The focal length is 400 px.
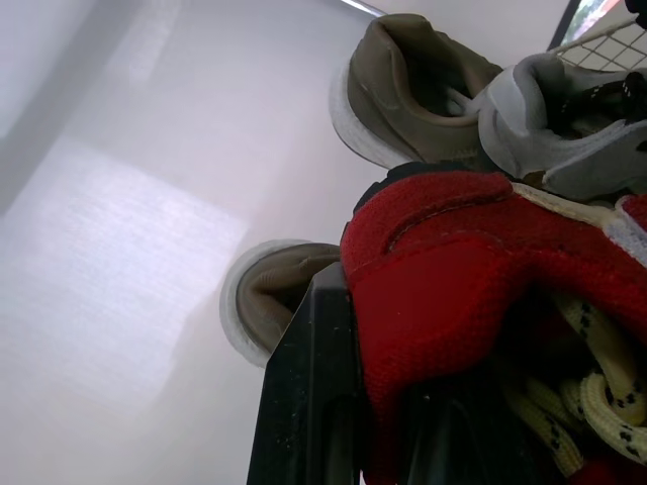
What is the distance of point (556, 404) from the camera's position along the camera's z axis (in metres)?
0.071

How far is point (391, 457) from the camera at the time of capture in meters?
0.064

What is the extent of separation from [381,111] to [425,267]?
7.63 inches

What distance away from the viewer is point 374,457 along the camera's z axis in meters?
0.064

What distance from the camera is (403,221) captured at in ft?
0.244

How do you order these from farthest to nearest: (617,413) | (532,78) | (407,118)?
(407,118)
(532,78)
(617,413)

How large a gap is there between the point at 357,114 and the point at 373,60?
0.139 feet

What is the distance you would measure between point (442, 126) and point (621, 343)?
0.182 meters

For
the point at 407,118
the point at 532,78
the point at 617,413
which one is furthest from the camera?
the point at 407,118

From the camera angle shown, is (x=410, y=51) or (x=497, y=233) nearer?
(x=497, y=233)

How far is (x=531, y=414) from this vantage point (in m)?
0.071

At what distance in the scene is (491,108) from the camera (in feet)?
0.610

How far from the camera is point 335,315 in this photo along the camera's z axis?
67 mm

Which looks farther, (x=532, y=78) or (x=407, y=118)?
(x=407, y=118)

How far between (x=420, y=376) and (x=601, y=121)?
6.74 inches

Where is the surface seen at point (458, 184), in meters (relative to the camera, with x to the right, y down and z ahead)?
(0.027, -0.012, 0.081)

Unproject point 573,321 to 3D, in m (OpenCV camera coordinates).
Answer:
(0.041, 0.013, 0.065)

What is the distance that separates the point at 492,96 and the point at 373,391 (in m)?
0.168

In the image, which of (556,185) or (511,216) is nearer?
(511,216)

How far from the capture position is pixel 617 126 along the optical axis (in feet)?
0.526

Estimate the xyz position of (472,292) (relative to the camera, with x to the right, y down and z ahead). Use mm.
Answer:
(21, 7, 56)

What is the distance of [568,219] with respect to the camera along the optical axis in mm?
72

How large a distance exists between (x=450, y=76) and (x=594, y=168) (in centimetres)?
10.9
